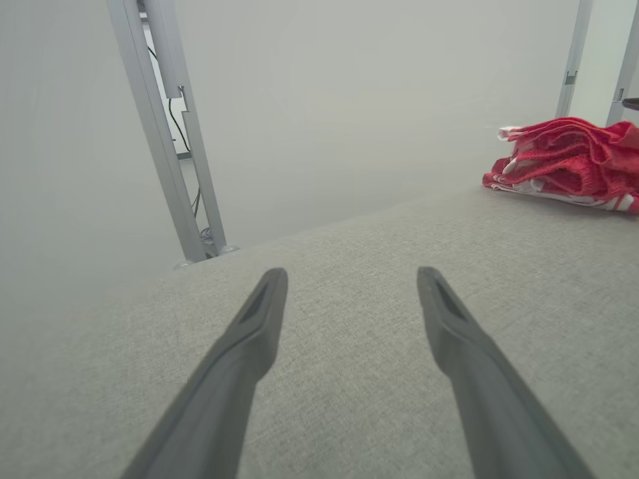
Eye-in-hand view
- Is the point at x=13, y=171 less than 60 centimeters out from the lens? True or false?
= True.
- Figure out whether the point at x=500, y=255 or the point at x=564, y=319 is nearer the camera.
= point at x=564, y=319
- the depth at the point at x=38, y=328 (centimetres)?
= 23.1
